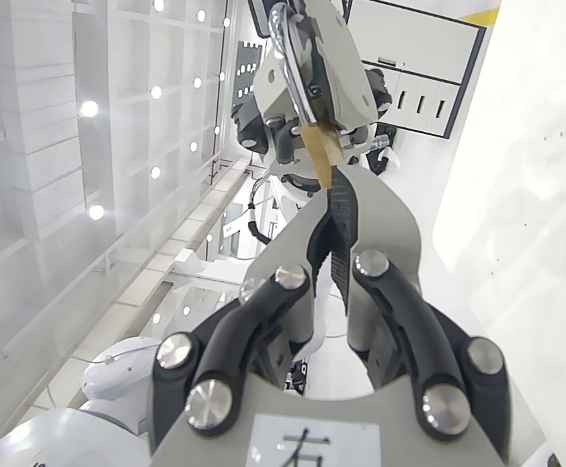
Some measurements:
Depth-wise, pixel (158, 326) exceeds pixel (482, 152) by 231.0 in.
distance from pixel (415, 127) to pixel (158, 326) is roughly 229.4 in
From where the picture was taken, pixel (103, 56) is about 174.7 in away.
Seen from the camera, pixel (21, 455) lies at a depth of 16.9 in.
